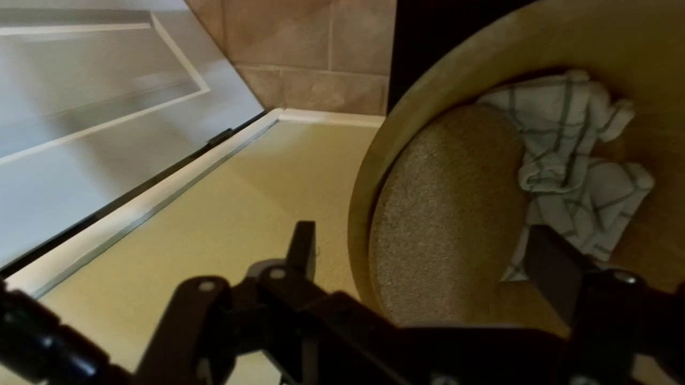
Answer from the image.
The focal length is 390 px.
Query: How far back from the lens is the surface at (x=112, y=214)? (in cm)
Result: It's about 59 centimetres away.
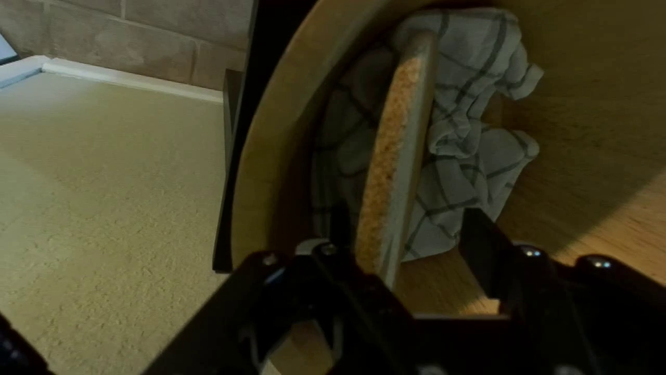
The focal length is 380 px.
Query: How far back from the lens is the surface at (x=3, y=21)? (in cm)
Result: It's about 76 centimetres away.
